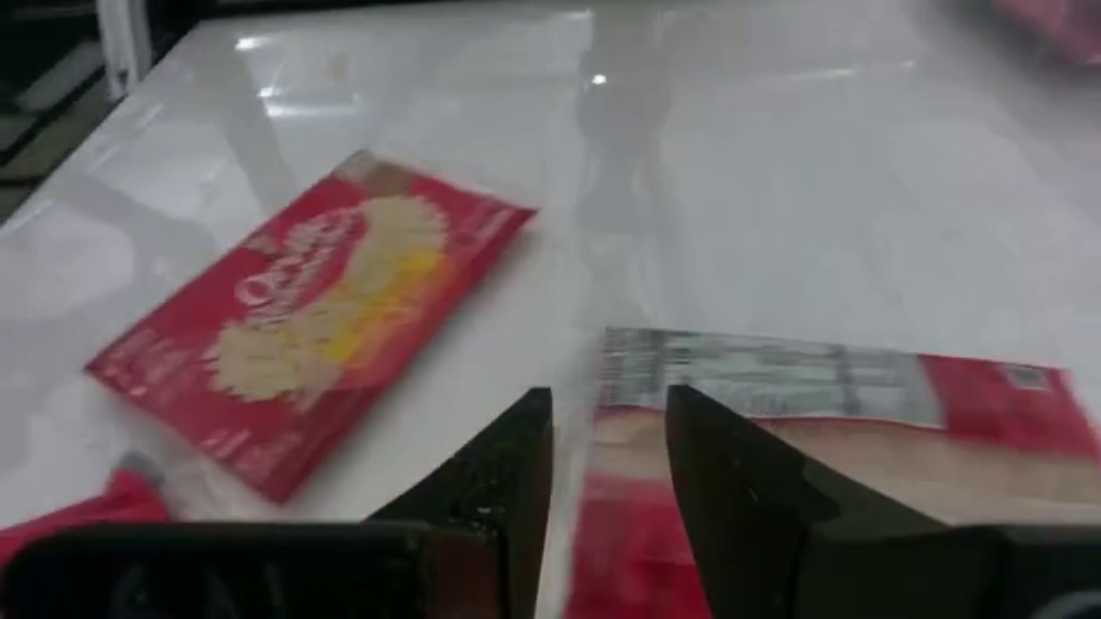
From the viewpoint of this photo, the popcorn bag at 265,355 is 20.4 centimeters away.
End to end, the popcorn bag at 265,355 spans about 14.6 centimeters.
